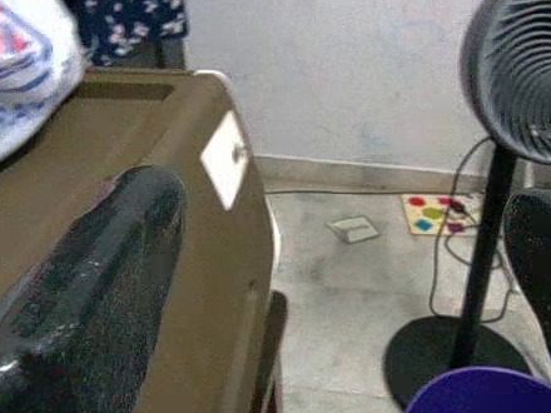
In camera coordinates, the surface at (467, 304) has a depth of 35.5 inches.
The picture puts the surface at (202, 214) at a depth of 14.0 inches.
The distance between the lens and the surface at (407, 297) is 46.4 inches.
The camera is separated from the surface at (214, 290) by 14.1 inches.
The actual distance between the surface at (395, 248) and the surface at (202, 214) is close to 40.8 inches.
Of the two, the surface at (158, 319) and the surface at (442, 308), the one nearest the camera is the surface at (158, 319).
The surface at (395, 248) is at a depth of 52.0 inches.
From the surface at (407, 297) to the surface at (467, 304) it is 11.1 inches.
